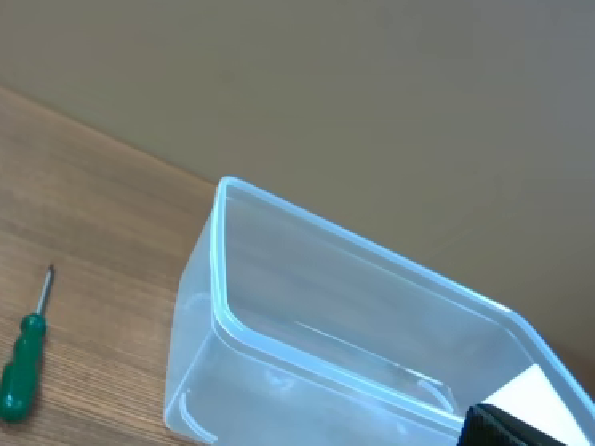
> Please tell me the depth of point (98, 382) as seen from the camera.
~29.2 centimetres
> How far does the camera sit from point (519, 10)?
~57.7 centimetres
> How far off is point (99, 139) from whoever took this picture?
~55.6 centimetres
> What is the depth value of point (338, 203)?
~66.4 centimetres
> depth from camera for point (424, 349)
~47.7 centimetres
> Which one is more distant from the lens: point (272, 200) or point (317, 55)?
Point (317, 55)
